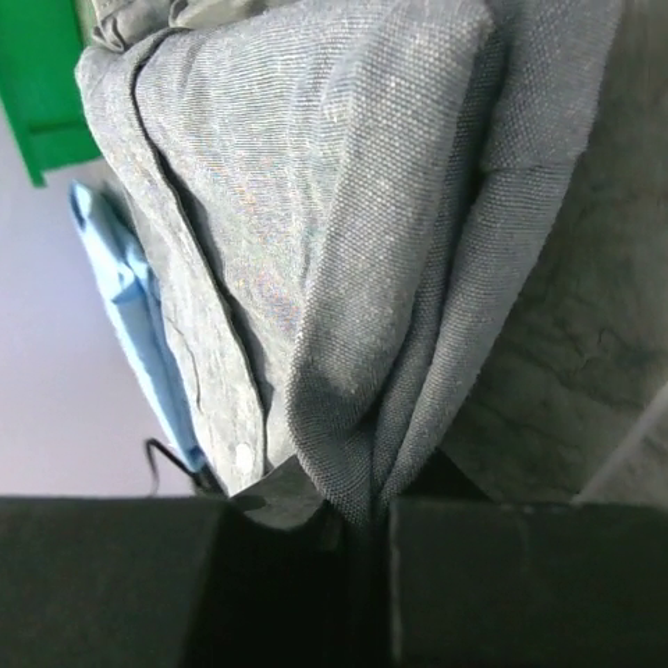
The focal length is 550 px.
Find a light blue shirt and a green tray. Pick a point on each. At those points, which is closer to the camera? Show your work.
Light blue shirt: pixel (125, 277), depth ≈ 46.6 cm
Green tray: pixel (29, 41), depth ≈ 36.8 cm
Depths: 36.8 < 46.6
Answer: green tray
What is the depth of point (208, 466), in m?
0.58
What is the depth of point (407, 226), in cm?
7.2
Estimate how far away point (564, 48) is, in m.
0.06
